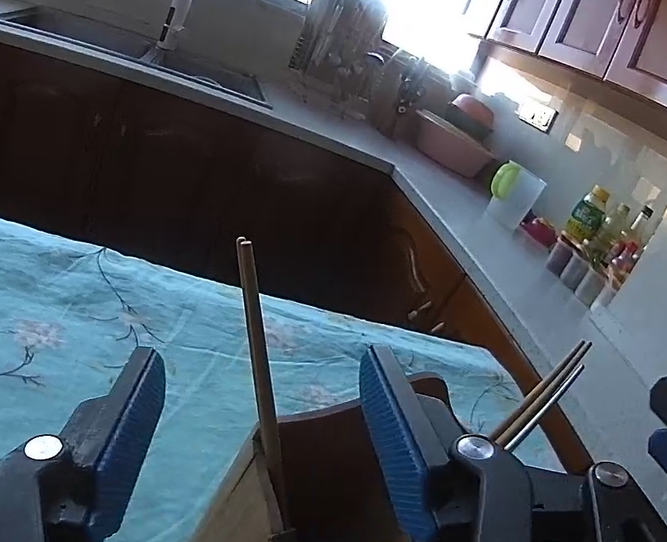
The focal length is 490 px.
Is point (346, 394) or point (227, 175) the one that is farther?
point (227, 175)

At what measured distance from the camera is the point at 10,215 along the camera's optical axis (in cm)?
106.2

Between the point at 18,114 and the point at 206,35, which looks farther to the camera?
the point at 206,35

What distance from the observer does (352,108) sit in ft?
5.03

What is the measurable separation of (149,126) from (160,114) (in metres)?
0.04

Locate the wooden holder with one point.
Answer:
(320, 535)

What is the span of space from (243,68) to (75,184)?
70.8 centimetres

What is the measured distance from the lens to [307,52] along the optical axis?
4.531 ft

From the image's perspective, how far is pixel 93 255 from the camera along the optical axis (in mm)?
452

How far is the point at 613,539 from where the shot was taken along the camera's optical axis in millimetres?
60

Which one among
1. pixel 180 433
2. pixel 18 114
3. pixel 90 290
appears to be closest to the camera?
pixel 180 433

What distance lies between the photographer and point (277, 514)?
0.18 meters

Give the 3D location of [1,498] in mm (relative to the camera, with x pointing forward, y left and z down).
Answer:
(58, 50, 38)

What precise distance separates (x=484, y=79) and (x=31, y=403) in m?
2.01

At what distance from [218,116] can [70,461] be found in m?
1.11

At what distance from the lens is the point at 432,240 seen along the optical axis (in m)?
1.02

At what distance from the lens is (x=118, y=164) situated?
1075 millimetres

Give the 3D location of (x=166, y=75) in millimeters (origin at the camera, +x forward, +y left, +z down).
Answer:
(1011, 379, -453)
